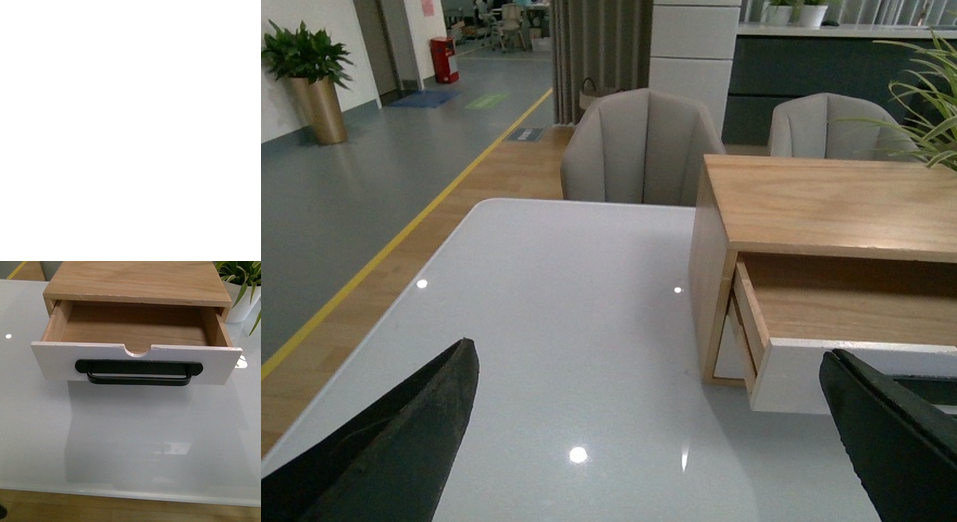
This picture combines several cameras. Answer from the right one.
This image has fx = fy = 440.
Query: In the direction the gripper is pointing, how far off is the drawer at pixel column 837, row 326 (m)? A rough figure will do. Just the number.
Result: 0.27
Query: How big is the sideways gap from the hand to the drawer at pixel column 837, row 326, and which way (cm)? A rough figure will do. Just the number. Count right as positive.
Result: 22
